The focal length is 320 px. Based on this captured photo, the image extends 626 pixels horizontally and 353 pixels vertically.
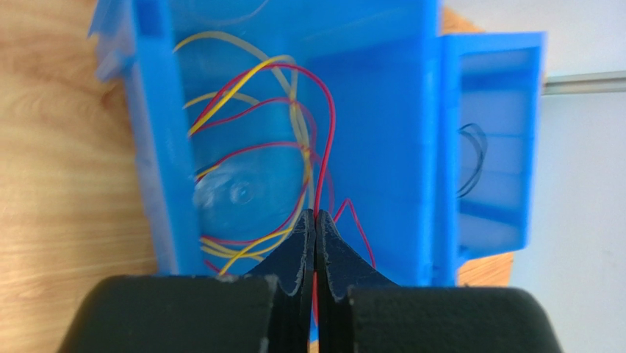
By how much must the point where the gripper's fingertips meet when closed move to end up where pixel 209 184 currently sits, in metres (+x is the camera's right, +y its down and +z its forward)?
(-0.073, -0.015, 0.066)

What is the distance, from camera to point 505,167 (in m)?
0.310

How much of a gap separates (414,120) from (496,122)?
0.167 metres

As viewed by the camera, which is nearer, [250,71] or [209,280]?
[209,280]

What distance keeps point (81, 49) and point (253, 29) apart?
0.333ft

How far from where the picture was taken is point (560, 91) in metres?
0.612

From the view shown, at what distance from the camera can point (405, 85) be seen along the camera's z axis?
0.183 meters

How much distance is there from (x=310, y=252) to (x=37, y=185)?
0.160 m

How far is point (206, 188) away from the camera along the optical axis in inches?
8.46

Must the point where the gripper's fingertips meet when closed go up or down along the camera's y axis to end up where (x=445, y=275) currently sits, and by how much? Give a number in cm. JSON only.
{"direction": "down", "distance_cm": 5.0}

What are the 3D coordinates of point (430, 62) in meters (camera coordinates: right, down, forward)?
(0.061, -0.063, 0.171)

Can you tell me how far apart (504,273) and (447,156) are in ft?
1.786

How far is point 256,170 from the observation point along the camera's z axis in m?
0.236

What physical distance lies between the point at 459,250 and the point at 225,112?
0.294 metres

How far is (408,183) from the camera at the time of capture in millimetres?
196

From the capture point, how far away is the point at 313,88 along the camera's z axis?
0.796 feet

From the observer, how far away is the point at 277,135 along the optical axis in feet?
0.793

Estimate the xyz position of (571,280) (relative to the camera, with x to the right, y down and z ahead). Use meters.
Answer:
(0.486, 0.194, 0.602)

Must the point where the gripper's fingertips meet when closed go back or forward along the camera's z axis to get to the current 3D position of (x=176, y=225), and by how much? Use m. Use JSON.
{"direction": "back", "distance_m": 0.047}

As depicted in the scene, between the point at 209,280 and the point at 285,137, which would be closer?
the point at 209,280

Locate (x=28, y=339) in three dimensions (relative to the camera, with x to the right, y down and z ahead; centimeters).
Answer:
(-15.7, 8.7, 17.1)

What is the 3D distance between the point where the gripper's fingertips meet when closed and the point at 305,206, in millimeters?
118

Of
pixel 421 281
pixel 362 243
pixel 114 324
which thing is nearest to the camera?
pixel 114 324

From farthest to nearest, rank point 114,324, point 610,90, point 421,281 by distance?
1. point 610,90
2. point 421,281
3. point 114,324

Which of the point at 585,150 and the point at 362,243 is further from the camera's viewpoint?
the point at 585,150

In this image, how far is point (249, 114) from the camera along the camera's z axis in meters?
0.226
